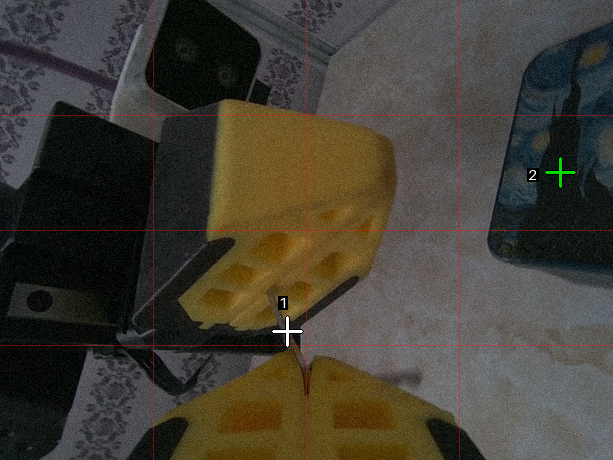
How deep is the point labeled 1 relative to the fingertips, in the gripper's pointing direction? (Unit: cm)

0.7 cm

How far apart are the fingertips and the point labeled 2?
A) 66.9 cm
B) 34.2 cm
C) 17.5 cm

C

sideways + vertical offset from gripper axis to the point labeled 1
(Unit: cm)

0.5 cm left and 0.8 cm up

